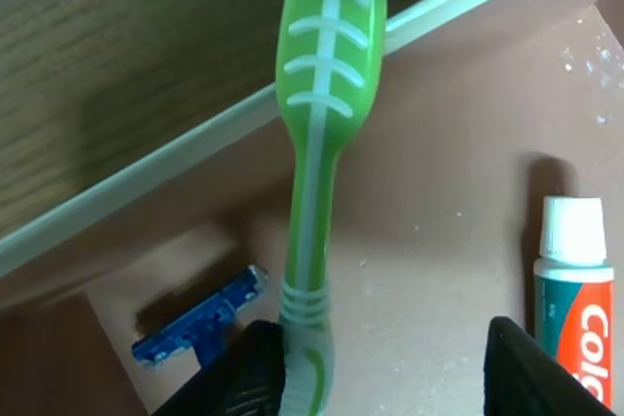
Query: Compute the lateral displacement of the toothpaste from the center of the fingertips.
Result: right 5.6 centimetres
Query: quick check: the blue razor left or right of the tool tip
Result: left
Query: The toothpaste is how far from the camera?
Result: 14.3 centimetres
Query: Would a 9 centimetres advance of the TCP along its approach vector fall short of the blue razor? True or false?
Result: false
